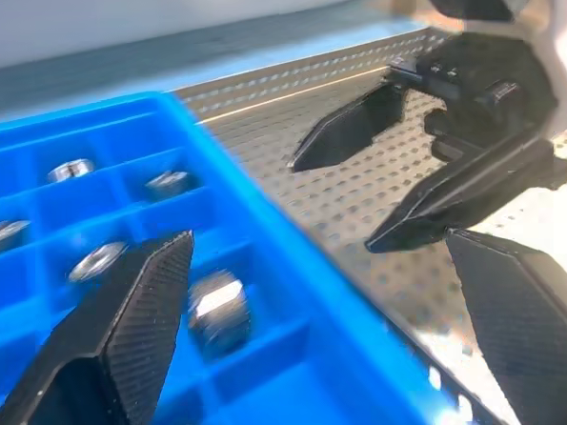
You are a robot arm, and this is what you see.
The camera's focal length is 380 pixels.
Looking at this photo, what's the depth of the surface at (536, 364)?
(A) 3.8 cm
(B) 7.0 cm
(B)

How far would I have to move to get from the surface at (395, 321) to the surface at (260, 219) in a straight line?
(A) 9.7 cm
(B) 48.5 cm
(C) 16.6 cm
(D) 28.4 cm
(A)

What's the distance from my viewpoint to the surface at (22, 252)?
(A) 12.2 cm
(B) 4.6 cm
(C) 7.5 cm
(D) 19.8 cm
(D)

